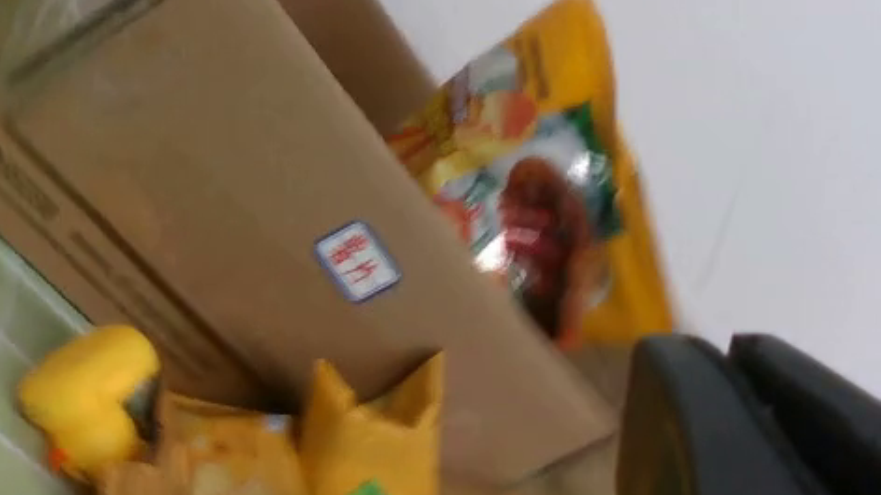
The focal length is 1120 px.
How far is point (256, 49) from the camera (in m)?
0.408
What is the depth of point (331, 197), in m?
0.446
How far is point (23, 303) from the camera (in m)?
0.448
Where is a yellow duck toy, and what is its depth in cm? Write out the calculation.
Location: (79, 391)
Endpoints: (69, 341), (128, 458)
Apparent size = √((128 - 69)² + (458 - 341)²) = 131 px
Real size ≈ 4.8 cm
Distance from the camera = focal length · real size / apparent size = 1120 · 4.8 / 131 = 41.0 cm
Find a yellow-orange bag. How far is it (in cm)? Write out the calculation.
Location: (517, 152)
Endpoints: (488, 52), (556, 339)
Apparent size = √((556 - 488)² + (339 - 52)²) = 295 px
Real size ≈ 14.7 cm
Distance from the camera = focal length · real size / apparent size = 1120 · 14.7 / 295 = 55.8 cm
